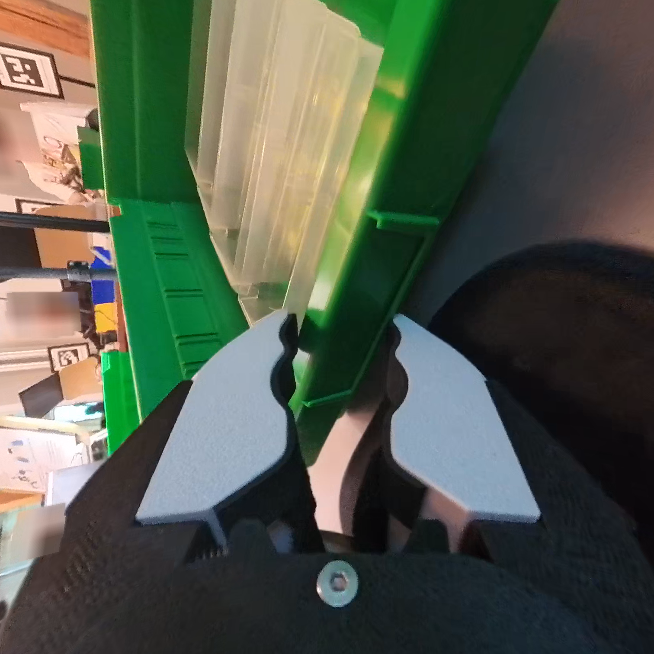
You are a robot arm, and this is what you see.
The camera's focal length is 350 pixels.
How far does pixel (490,123) lie from the point of view of this shot?
(1) 8.7 cm
(2) 4.7 cm
-> (1) 8.7 cm
Report the depth value at the green plastic cabinet near (142,117).
(1) 29.9 cm
(2) 4.1 cm
(3) 15.4 cm
(4) 8.0 cm
-> (1) 29.9 cm
depth check: pixel (32,387) vs the dark padded cushion near (601,378), which is farther
(1) the dark padded cushion near (601,378)
(2) pixel (32,387)
-> (2) pixel (32,387)
I need to know: is pixel (505,237) nearer the camera than pixel (270,222) is?
(1) Yes
(2) No
-> (1) Yes
Depth reading at pixel (367,257)?
(1) 10.2 cm
(2) 18.7 cm
-> (1) 10.2 cm
Estimate the real-world distance between the green plastic cabinet near (142,117) and the dark padded cushion near (601,378).
(1) 35.6 cm
(2) 55.5 cm
(3) 22.9 cm
-> (1) 35.6 cm
How far away does pixel (56,275) sit from the point where this was shot?
(1) 43.6 cm
(2) 74.1 cm
(3) 125.9 cm
-> (2) 74.1 cm
